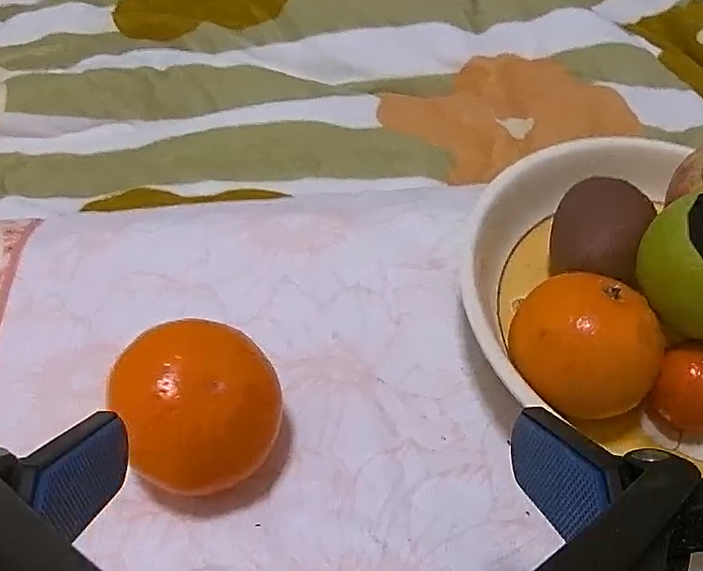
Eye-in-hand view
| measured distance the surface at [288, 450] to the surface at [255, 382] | 0.041 meters. |
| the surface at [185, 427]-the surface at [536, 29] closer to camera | The surface at [185, 427]. |
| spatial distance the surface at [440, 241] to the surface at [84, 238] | 0.180 meters. |
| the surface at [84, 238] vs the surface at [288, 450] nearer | The surface at [288, 450]. |
